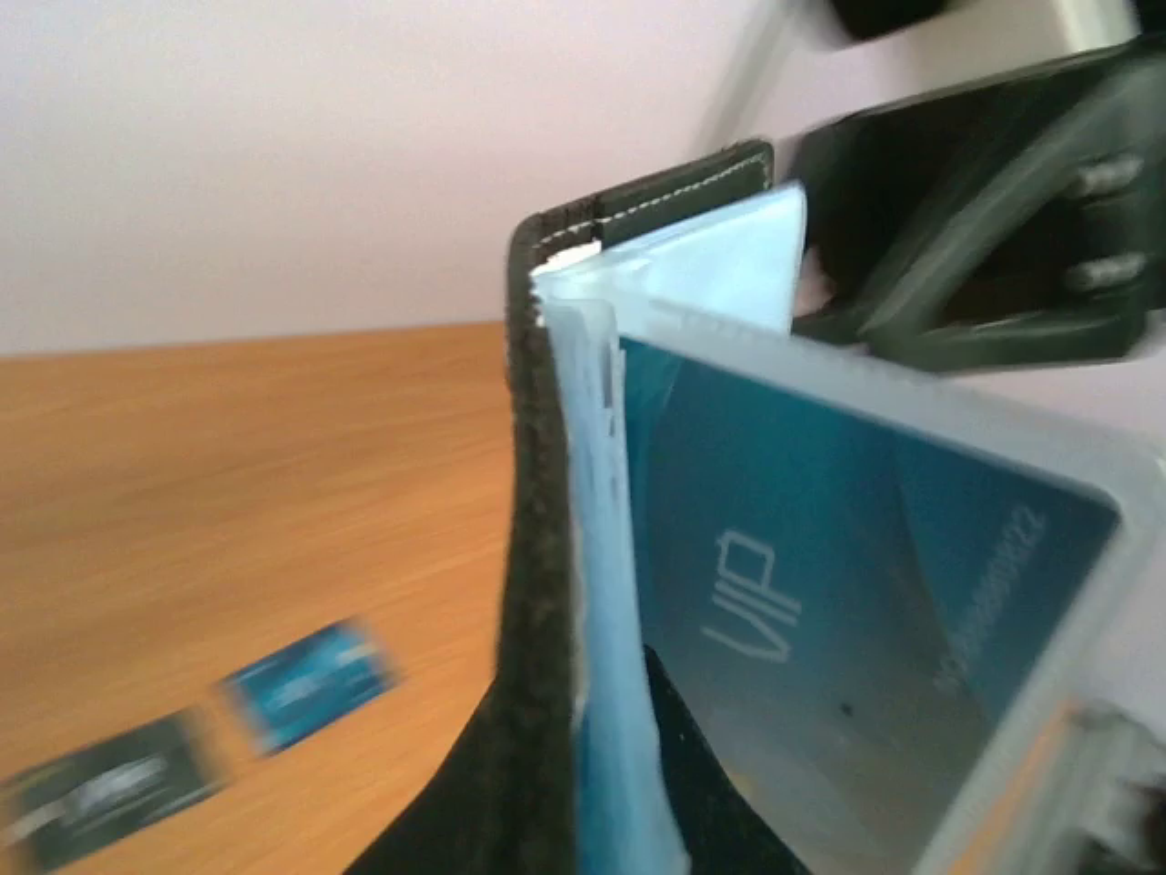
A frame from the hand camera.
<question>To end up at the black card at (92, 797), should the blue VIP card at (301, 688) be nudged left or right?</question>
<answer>left</answer>
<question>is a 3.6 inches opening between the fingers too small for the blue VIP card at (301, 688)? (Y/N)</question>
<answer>N</answer>
